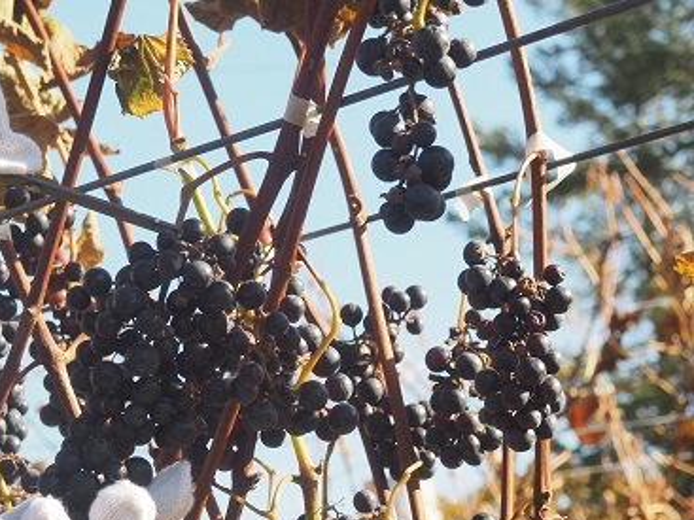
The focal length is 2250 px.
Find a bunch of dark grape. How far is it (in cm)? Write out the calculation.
Position in the image: (184, 362)
Edge pixels: (40, 486), (301, 297)
Apparent span = √((301 − 40)² + (486 − 297)²) = 322 px
Actual span ≈ 13.4 cm
Depth = focal length × actual span ÷ apparent span = 2250 × 13.4 ÷ 322 = 93.6 cm
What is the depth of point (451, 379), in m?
0.98
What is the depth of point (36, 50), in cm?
116.8
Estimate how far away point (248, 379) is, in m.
0.92
